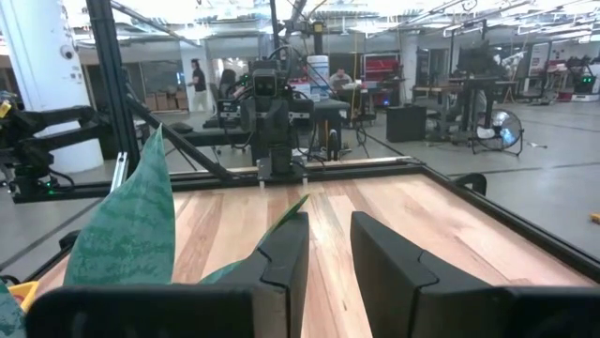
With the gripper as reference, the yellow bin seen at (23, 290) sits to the left.
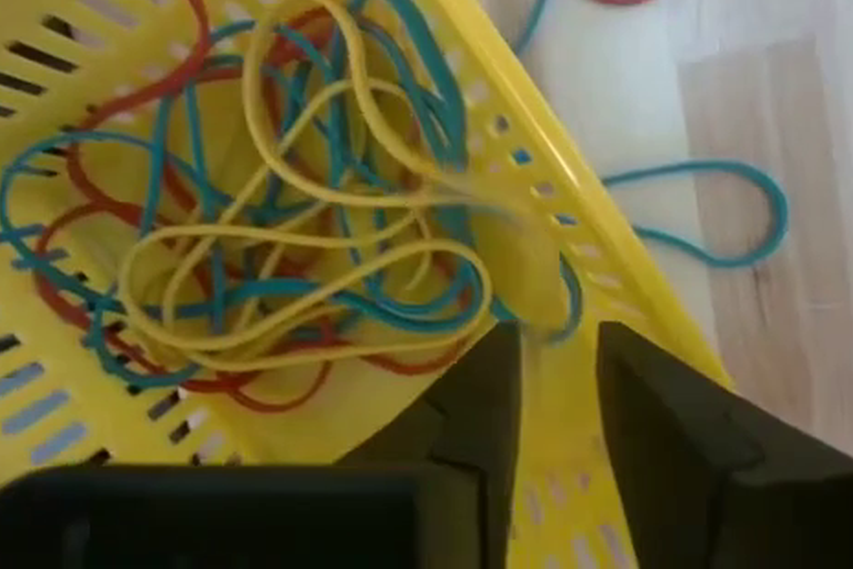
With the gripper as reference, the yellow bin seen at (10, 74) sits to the left.
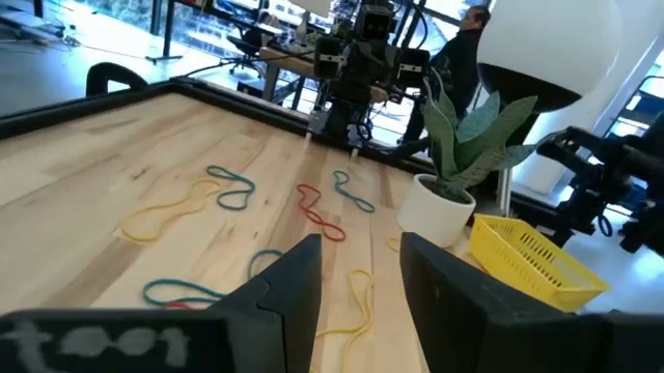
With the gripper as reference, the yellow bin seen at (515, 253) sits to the right.
